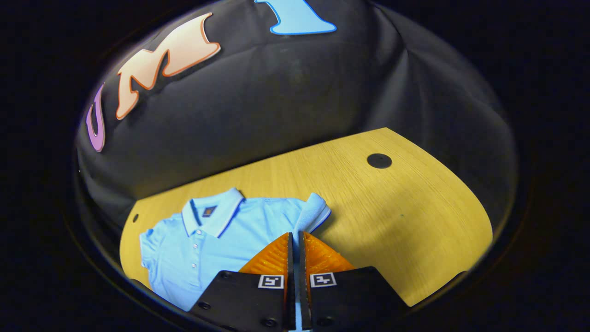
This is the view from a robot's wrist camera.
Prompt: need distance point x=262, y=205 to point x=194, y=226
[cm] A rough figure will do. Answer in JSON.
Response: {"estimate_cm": 16}

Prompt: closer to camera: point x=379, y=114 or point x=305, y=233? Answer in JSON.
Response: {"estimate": "point x=305, y=233"}

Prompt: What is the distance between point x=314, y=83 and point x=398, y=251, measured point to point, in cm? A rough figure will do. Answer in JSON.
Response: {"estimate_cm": 39}

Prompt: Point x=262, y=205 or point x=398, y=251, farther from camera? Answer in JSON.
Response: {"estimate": "point x=262, y=205"}

